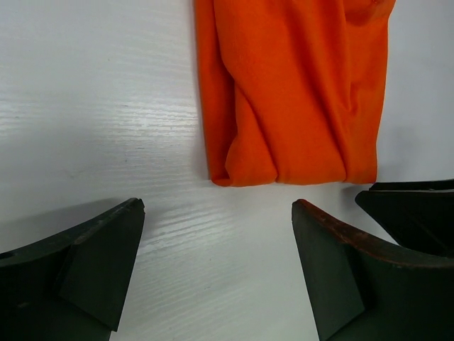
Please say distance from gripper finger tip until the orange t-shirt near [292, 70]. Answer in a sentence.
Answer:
It measures 108 mm.
